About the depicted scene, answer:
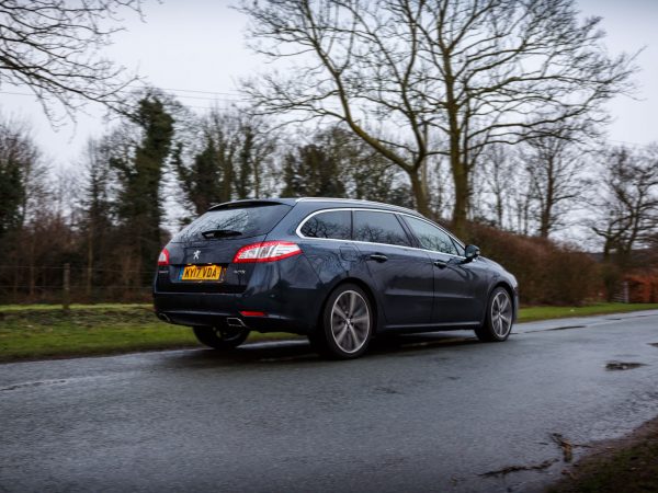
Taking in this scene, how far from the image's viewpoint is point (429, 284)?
26.2 feet

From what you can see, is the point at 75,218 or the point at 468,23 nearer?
the point at 468,23

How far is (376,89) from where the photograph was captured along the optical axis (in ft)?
64.5

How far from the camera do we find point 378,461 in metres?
3.47

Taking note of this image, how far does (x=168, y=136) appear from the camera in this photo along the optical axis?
35.3 meters

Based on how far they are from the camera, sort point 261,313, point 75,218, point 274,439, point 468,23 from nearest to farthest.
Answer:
point 274,439 < point 261,313 < point 468,23 < point 75,218

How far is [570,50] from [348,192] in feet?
61.9

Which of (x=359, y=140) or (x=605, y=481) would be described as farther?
(x=359, y=140)

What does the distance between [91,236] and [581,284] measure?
22632 millimetres

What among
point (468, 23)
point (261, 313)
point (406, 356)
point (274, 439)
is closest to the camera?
point (274, 439)

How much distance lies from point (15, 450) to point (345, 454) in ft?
5.72

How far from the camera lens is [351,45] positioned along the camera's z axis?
19.6m

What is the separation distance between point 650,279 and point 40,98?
35.4m

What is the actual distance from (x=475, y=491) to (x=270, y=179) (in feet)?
118

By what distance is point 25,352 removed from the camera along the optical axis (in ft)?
23.1

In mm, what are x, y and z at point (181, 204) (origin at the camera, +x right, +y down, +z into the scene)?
(-8079, -2311, 35895)

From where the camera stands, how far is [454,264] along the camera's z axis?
851 centimetres

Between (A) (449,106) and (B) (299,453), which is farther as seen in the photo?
(A) (449,106)

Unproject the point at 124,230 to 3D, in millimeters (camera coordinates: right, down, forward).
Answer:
(-10297, -800, 32949)

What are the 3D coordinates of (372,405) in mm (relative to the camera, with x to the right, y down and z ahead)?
(312, 1152, 4756)

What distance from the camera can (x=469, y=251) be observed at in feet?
28.8

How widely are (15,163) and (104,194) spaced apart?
15.8ft

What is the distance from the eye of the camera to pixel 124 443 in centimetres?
361
